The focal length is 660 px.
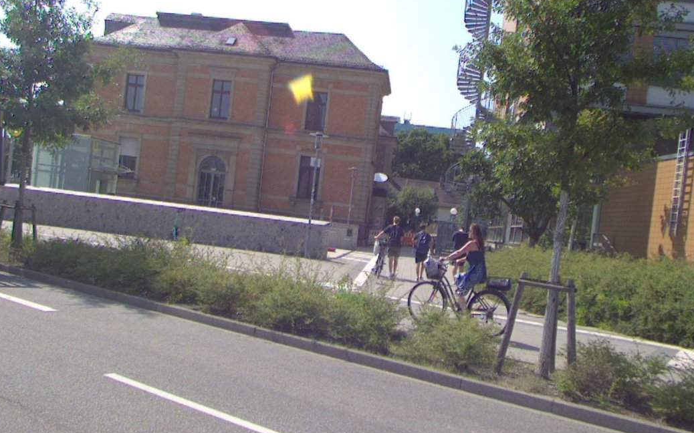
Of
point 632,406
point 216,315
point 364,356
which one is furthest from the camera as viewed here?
point 216,315

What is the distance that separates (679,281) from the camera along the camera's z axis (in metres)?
12.7

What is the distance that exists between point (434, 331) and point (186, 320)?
357cm

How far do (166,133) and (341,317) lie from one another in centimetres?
3732

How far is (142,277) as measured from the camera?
10.9 m

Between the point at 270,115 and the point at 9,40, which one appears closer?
the point at 9,40

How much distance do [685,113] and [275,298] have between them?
554 centimetres

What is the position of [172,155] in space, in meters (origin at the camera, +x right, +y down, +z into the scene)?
(-11.32, -3.77, 42.55)

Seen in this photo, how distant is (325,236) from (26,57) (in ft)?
40.9

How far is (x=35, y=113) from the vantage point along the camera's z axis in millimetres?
13188

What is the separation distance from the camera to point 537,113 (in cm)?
801

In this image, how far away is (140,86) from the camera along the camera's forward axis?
144ft

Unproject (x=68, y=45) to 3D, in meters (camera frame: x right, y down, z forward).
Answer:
(-5.95, -3.49, 14.08)

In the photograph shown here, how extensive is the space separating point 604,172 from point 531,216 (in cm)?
2067

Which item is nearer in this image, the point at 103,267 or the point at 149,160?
the point at 103,267

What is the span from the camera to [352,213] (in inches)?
1658

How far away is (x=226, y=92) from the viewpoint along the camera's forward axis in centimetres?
4262

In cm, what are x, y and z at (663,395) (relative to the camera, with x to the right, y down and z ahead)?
(313, 171, 654)

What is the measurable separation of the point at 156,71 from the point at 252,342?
127 feet

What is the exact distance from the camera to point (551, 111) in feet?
25.5

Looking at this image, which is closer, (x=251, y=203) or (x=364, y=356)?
(x=364, y=356)

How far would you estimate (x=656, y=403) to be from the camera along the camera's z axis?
21.7 feet

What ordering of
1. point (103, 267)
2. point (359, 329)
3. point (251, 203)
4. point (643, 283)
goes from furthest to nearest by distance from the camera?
point (251, 203) > point (643, 283) > point (103, 267) > point (359, 329)
